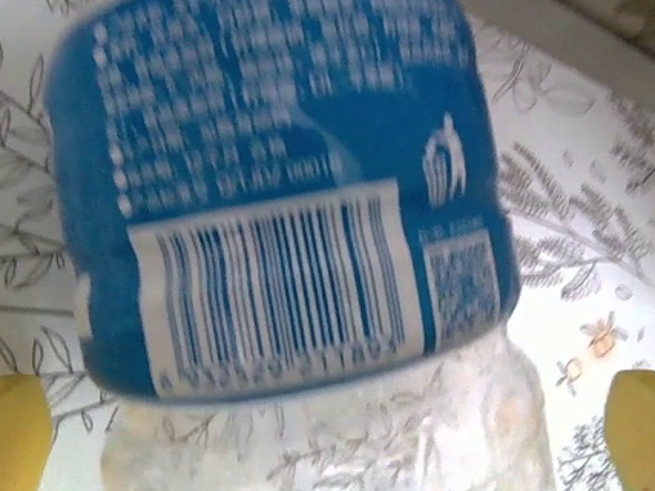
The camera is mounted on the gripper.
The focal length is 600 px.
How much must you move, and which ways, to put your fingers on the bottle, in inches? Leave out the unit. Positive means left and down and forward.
+0.2, -1.6, -0.7

